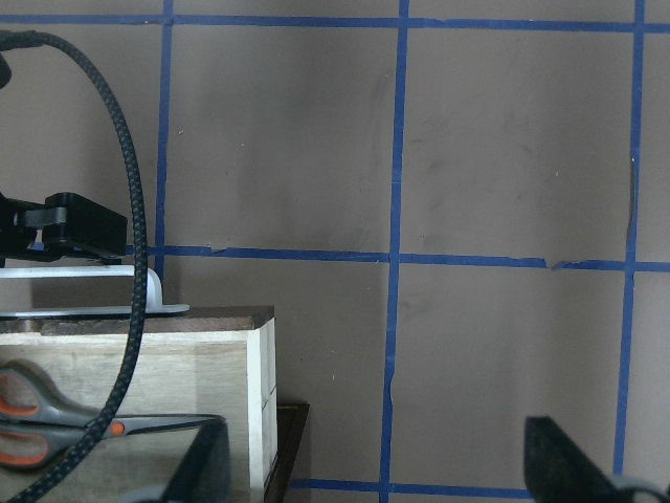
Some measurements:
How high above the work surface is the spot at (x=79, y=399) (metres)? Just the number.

0.128

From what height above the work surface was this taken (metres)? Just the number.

0.501

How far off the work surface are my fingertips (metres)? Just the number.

0.342

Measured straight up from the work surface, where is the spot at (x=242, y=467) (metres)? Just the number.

0.128

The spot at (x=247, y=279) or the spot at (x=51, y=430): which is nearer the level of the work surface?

spot at (x=247, y=279)

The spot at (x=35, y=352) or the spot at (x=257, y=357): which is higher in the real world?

spot at (x=257, y=357)

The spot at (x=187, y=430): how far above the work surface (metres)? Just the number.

0.128

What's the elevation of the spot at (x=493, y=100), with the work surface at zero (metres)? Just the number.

0.000

